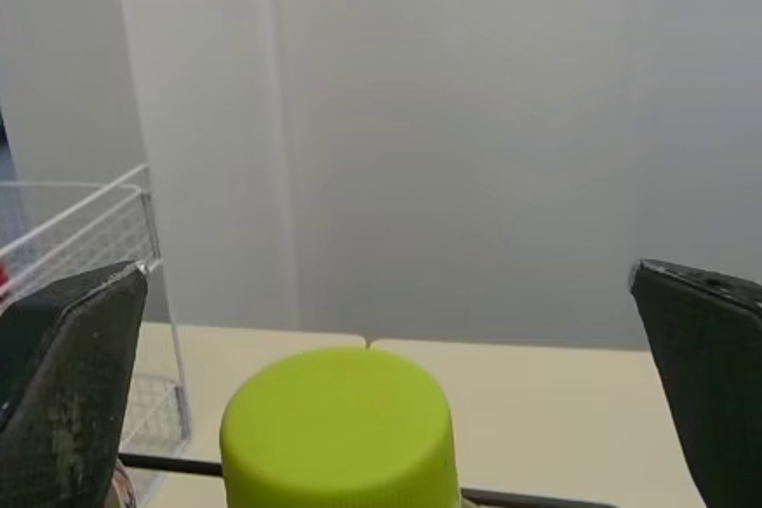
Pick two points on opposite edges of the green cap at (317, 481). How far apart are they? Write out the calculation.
Physical size ≈ 2.7 cm
Edges: (226, 493), (452, 465)
Apparent size = √((452 − 226)² + (493 − 465)²) = 228 px
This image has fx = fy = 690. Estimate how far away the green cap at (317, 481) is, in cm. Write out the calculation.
Distance = focal length × physical size / apparent size = 690 × 2.7 / 228 = 8.2 cm
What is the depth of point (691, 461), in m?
0.087
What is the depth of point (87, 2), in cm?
66.5
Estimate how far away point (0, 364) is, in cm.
6.6
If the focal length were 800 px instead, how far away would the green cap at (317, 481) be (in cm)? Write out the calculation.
Distance = focal length × physical size / apparent size = 800 × 2.7 / 228 = 9.5 cm
